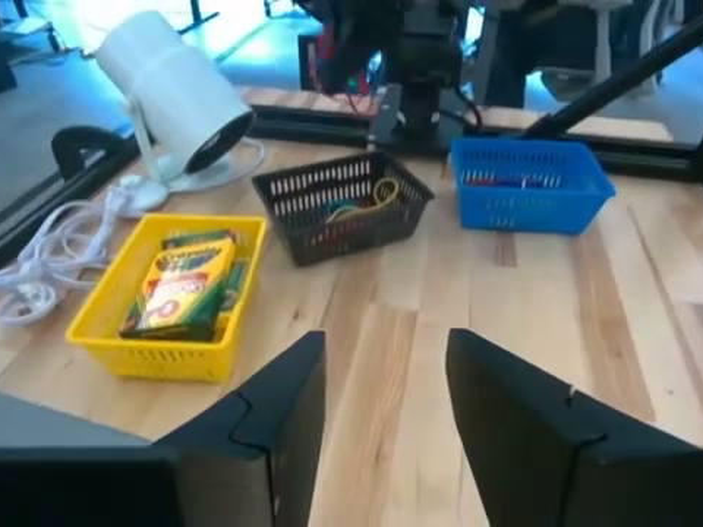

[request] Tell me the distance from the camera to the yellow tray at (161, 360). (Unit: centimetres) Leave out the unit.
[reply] 33.1
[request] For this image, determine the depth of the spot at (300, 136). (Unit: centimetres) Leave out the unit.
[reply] 67.3
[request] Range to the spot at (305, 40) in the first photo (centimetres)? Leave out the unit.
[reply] 249.2
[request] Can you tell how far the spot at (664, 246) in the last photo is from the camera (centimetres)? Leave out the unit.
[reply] 48.6
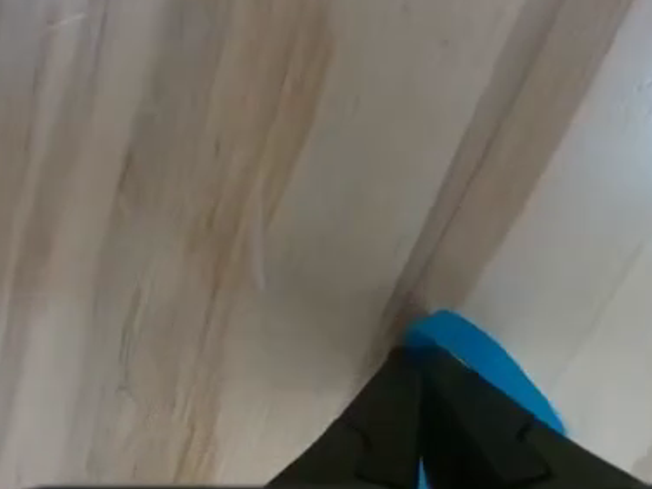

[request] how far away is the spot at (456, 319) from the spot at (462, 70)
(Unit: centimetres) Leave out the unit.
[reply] 4.7
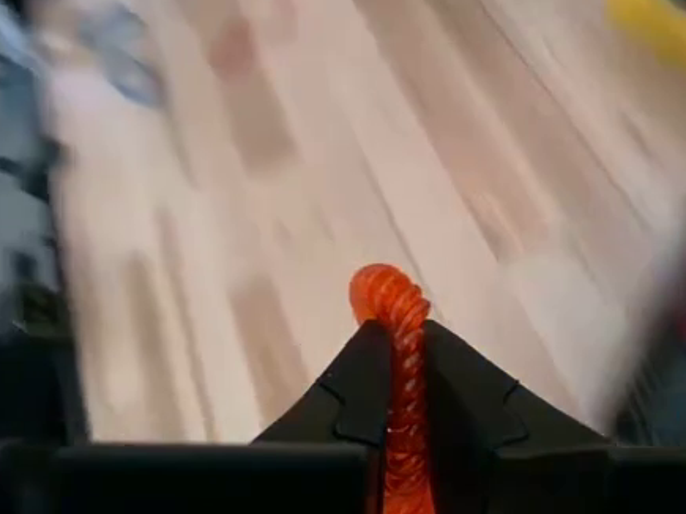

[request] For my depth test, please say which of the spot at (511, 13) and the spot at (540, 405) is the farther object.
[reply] spot at (511, 13)
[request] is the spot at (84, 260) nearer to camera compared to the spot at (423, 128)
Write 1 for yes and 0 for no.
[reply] 0
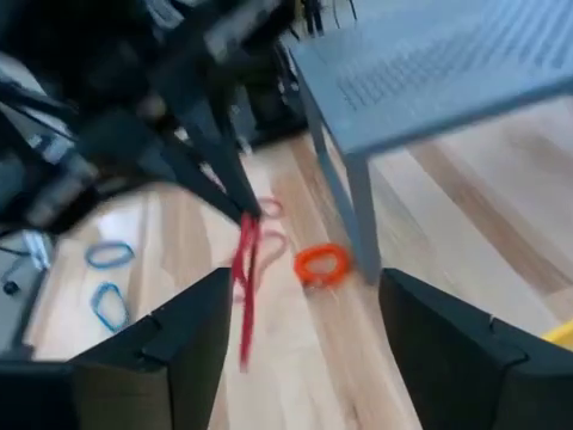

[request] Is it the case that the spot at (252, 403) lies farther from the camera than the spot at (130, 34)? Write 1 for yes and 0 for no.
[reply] 1
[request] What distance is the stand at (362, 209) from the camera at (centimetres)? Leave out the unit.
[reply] 29.4
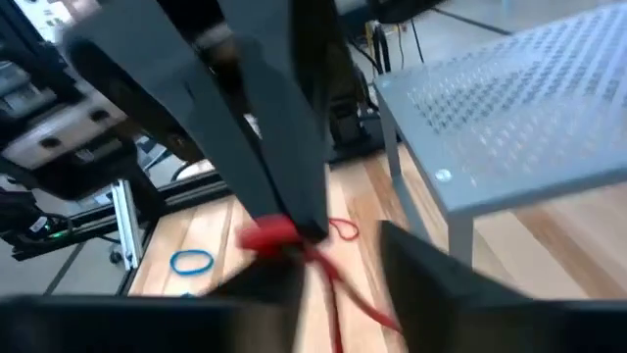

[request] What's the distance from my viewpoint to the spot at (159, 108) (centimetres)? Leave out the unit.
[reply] 9.7
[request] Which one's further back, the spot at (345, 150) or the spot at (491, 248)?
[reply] spot at (345, 150)
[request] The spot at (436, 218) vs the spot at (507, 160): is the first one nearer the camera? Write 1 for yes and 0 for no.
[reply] 0
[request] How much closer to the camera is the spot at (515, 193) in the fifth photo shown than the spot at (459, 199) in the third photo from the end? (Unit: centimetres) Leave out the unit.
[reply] 14.1
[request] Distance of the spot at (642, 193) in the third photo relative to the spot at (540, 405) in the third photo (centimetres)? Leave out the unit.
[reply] 26.0
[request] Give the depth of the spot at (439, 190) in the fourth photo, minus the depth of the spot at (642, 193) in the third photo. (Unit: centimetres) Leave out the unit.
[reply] 14.5
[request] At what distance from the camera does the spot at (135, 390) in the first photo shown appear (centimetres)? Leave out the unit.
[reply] 35.0
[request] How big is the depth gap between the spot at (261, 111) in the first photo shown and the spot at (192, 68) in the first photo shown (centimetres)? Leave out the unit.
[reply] 22.0
